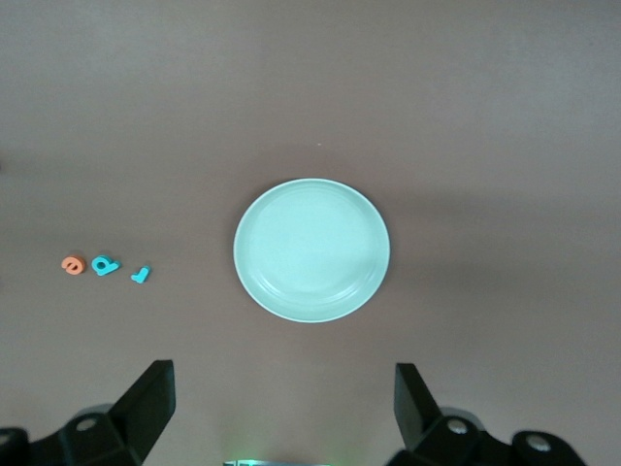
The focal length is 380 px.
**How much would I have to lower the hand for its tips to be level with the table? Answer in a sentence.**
The tips are 334 millimetres up.

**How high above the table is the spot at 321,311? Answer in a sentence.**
Its height is 16 millimetres.

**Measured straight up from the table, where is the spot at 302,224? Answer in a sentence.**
It's 0 millimetres up.

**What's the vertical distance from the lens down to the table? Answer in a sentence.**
The camera is at 470 millimetres.

